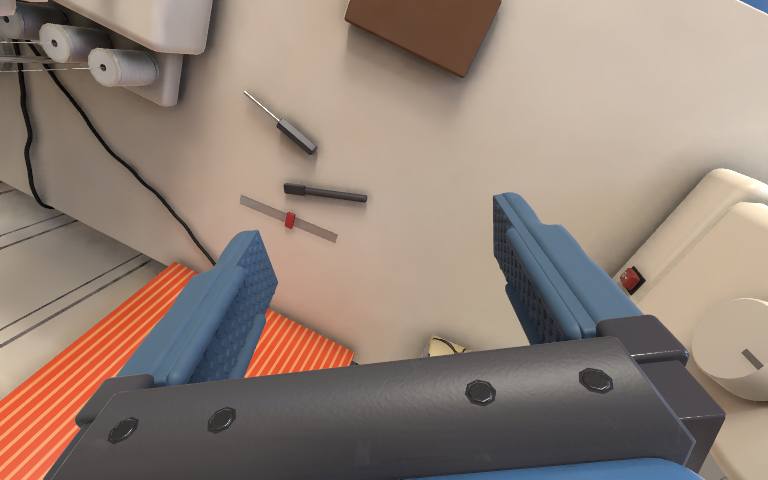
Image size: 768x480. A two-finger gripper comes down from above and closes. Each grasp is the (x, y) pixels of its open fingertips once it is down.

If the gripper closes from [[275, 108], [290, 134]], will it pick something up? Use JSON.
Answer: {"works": false, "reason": "finger_hits_object"}

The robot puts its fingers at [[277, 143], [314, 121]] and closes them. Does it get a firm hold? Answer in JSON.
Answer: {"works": true}

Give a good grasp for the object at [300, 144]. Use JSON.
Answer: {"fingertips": [[276, 132], [289, 110]]}

